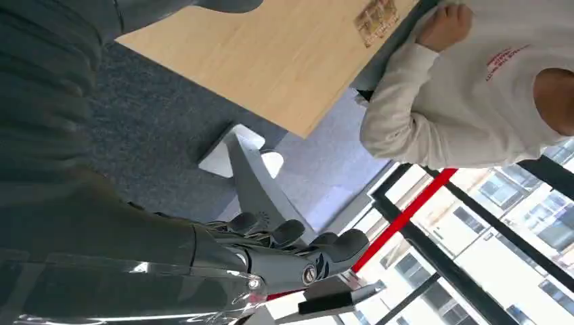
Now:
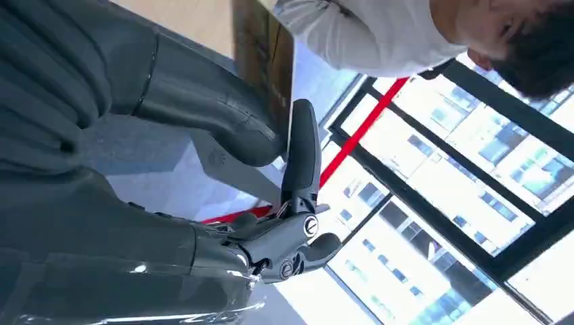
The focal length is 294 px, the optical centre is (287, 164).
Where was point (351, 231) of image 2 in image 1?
[390, 310]
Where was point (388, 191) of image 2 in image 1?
[434, 270]
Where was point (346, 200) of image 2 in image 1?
[383, 272]
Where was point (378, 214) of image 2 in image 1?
[422, 296]
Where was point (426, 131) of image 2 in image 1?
[480, 208]
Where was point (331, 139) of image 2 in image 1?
[373, 207]
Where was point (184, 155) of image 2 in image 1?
[226, 210]
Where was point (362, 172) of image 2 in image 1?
[403, 243]
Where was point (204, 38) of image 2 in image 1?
[276, 116]
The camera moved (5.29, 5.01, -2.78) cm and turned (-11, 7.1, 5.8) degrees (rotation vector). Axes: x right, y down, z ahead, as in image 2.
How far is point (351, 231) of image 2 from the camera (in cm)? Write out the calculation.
Match in image 1: (390, 310)
Lens distortion: small
Without the rotation = (390, 310) rotated by (11, -7.1, -5.8) degrees = (355, 233)
Disparity in x = 355 − 351 = 4 px, too small to triangulate
Depth by eye ≈ 373.0 cm
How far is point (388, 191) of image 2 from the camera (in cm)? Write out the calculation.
Match in image 1: (434, 270)
Lens distortion: small
Without the rotation = (434, 270) rotated by (11, -7.1, -5.8) degrees = (392, 194)
Disparity in x = 392 − 388 = 4 px, too small to triangulate
Depth by eye ≈ 349.7 cm
